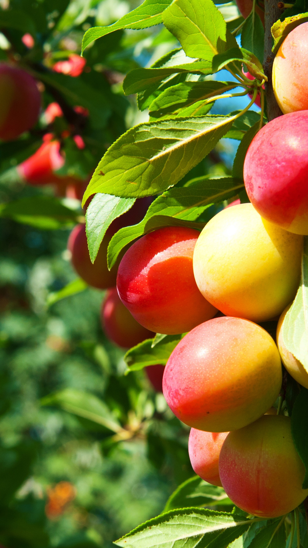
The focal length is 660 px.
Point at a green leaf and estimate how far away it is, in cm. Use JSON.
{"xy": [156, 155], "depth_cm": 23.2}
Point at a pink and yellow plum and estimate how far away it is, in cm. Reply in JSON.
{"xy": [222, 375], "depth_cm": 21.2}
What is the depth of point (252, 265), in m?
0.22
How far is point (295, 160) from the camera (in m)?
0.20
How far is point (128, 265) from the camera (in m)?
0.25
